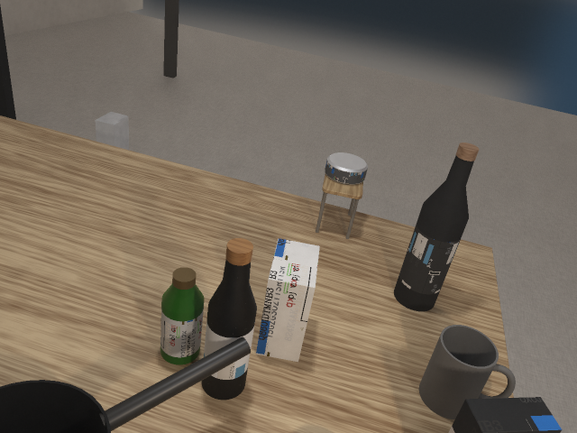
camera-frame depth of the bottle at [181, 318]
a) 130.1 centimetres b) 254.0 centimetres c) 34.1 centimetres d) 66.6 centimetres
d
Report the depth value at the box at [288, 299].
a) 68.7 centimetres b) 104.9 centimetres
a
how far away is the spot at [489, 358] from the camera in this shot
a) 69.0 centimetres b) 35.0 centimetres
a
